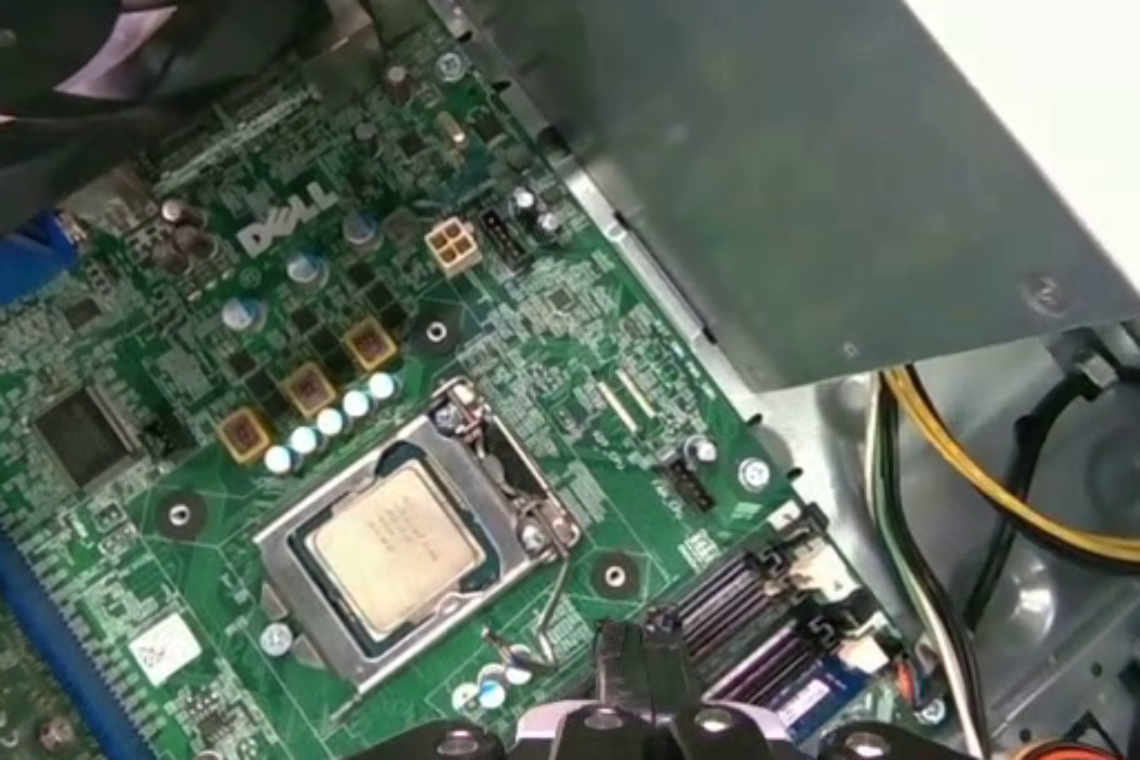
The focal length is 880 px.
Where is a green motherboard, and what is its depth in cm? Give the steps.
Pixel: (318, 278)
Edges: (76, 634), (604, 238)
Size in pixels = √((604 - 76)² + (634 - 238)²) = 660 px
Physical size ≈ 15.8 cm
Distance = focal length × physical size / size in pixels = 880 × 15.8 / 660 = 21.1 cm
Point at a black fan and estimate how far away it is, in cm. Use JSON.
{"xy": [34, 61], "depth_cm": 13.5}
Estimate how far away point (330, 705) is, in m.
0.206
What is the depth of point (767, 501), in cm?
22.3
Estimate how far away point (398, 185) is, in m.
0.228
